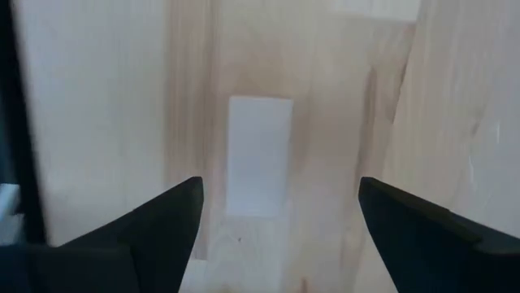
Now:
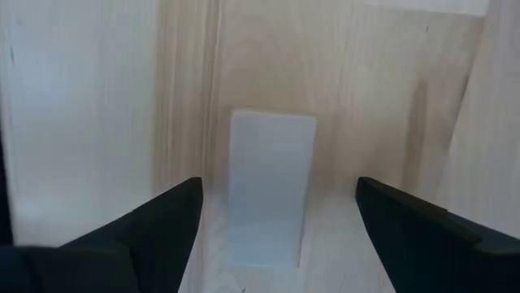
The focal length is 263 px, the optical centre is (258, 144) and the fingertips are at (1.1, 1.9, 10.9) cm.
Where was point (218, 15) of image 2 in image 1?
[216, 19]
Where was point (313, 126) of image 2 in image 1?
[290, 107]
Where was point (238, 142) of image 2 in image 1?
[234, 121]
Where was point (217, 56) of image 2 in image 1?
[215, 51]
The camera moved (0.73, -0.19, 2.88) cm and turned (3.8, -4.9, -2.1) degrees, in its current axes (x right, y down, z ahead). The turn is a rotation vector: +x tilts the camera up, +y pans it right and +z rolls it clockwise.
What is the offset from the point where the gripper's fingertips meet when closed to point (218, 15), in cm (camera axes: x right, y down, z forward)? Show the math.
Same point in image 1: (216, 19)
Lens distortion: small
Without the rotation = (216, 19) rotated by (-3.8, 4.9, 2.1) degrees = (244, 40)
Shift in x = 244 - 218 = 26 px
Pixels from centre = 244 - 258 = -14 px
Depth = (focal length * move right - pixels from centre * move ahead) / shift = (263 * 0.73 - (-14) * 2.88) / 26 = (191.99 - (-40.32)) / 26 = 232.31 / 26 = 8.9 cm
Right of the camera = (x - centre x) * depth / focal length = (218 - 258) * 8.9 / 263 = -1.4 cm
Down from the camera = (y - centre y) * depth / focal length = (15 - 144) * 8.9 / 263 = -4.4 cm
Offset = (right, down, depth) - fingertips = (-1.4, -4.4, 8.9) - (1.1, 1.9, 10.9) = (-2.5, -6.3, -2.0) cm
Between the fingers? no
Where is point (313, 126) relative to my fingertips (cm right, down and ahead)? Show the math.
Same point in image 1: (290, 107)
Lens distortion: small
Without the rotation = (290, 107) rotated by (-3.8, 4.9, 2.1) degrees = (314, 126)
Shift in x = 314 - 313 = 1 px, too small to triangulate
Depth by eye ≈ 10.0 cm
Right of the camera = (x - centre x) * depth / focal length = (313 - 258) * 10.0 / 263 = 2.1 cm
Down from the camera = (y - centre y) * depth / focal length = (126 - 144) * 10.0 / 263 = -0.7 cm
Offset = (right, down, depth) - fingertips = (2.1, -0.7, 10.0) - (1.1, 1.9, 10.9) = (1.0, -2.6, -0.9) cm
Between the fingers? no
